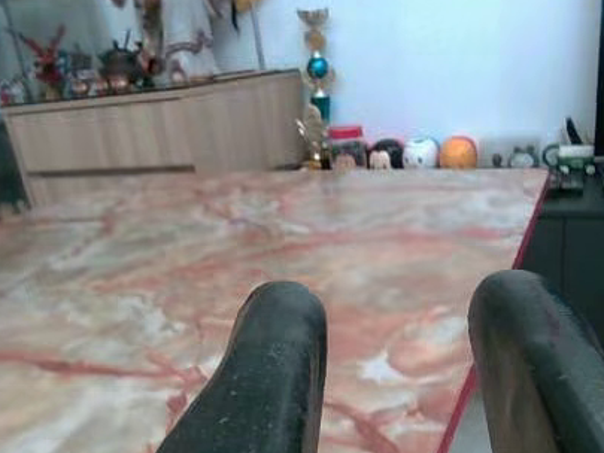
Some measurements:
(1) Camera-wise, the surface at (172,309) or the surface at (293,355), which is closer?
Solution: The surface at (293,355)
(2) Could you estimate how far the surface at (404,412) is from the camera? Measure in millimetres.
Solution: 372 millimeters
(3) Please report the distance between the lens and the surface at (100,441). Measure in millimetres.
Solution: 390 millimeters
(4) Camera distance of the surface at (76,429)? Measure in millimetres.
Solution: 408 millimeters
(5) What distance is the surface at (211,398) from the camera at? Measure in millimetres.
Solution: 69 millimeters
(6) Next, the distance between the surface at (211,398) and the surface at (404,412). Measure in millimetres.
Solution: 327 millimeters
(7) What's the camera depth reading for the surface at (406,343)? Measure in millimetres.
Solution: 458 millimeters
